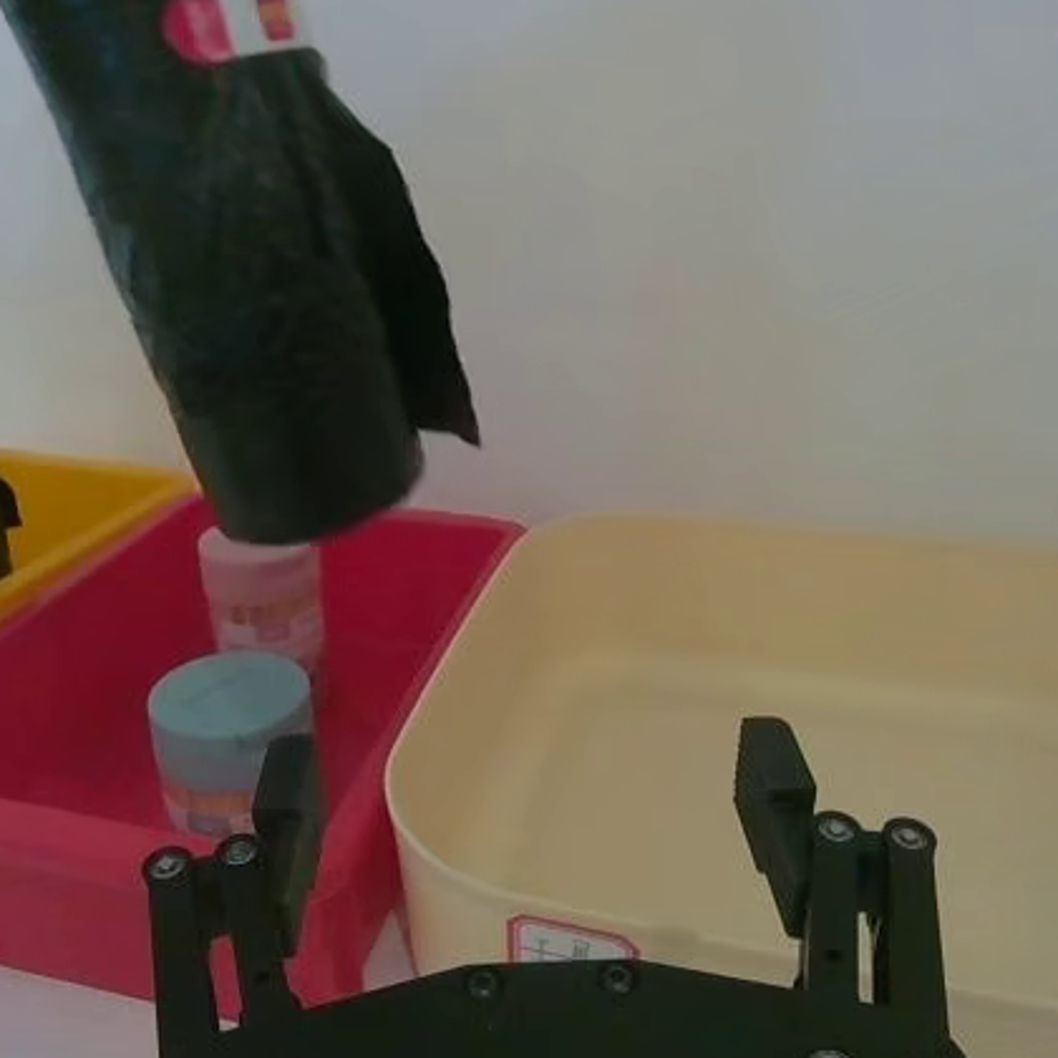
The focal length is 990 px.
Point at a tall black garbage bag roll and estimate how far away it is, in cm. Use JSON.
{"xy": [275, 270], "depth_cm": 17.1}
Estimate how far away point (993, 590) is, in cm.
41.9
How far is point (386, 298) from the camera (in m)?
0.19
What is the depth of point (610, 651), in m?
0.46
